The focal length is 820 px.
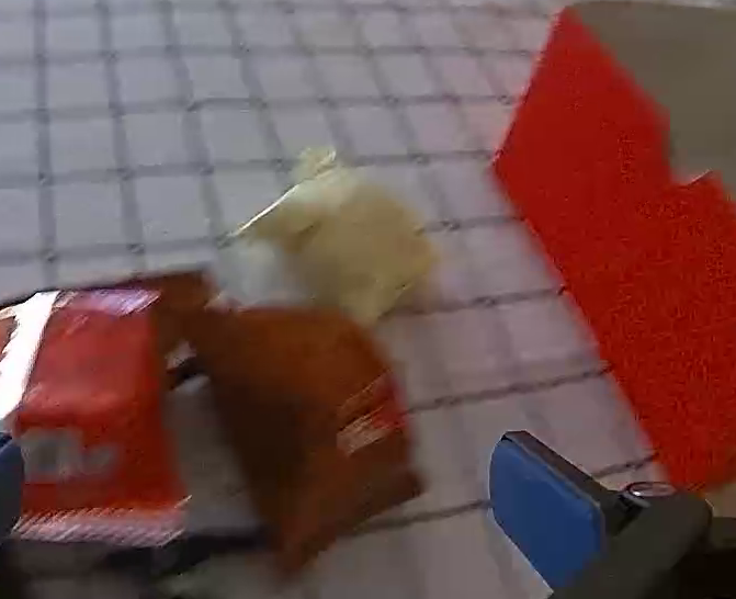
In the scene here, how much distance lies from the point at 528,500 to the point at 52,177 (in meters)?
0.304

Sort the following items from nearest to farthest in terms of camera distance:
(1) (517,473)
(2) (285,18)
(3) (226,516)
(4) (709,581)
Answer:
(4) (709,581) < (1) (517,473) < (3) (226,516) < (2) (285,18)

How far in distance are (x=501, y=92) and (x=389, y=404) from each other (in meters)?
0.280

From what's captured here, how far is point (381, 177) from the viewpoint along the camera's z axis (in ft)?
1.349

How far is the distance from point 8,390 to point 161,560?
0.251 ft

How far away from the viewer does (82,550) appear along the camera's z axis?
26.1cm

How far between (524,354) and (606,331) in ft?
0.134

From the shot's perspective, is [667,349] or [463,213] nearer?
[667,349]

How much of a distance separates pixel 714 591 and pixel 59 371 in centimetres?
21.7

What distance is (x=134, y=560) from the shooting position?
10.29 inches

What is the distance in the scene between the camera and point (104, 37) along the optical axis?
431mm

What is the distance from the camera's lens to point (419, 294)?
37.0cm

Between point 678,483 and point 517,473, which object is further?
point 678,483

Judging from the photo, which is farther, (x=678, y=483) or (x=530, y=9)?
(x=530, y=9)

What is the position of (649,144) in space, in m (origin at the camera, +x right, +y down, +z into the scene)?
(0.118, -0.062, 0.322)

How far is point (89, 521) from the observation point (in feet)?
0.760

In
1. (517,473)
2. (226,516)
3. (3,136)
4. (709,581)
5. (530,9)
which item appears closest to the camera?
(709,581)

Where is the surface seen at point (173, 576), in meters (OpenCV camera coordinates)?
(-0.063, 0.095, 0.262)

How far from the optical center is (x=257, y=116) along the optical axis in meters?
0.417

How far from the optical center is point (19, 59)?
403 millimetres

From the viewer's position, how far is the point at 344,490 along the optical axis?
0.817 ft

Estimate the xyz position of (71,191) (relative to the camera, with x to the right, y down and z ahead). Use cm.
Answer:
(-13.5, -4.9, 35.7)

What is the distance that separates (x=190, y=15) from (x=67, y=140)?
0.132 m
